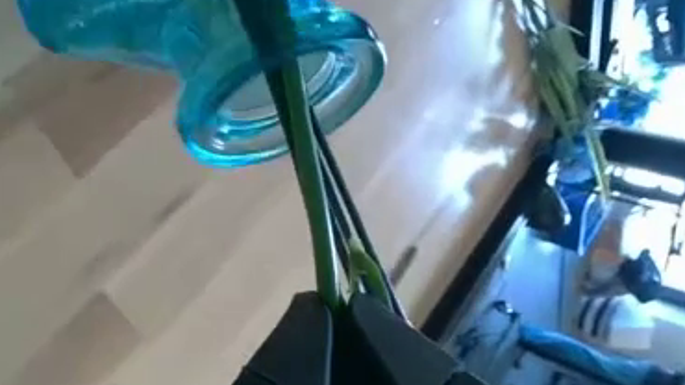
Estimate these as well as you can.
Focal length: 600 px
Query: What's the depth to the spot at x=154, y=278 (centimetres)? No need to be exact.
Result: Roughly 25 cm.
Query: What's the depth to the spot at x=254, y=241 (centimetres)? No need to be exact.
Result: Roughly 30 cm.
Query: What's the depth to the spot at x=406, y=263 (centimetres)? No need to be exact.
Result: Roughly 45 cm.
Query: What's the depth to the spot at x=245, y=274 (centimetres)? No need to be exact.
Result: Roughly 30 cm.
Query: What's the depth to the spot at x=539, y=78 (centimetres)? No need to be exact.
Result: Roughly 55 cm.
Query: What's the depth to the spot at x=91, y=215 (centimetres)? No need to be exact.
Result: Roughly 22 cm.
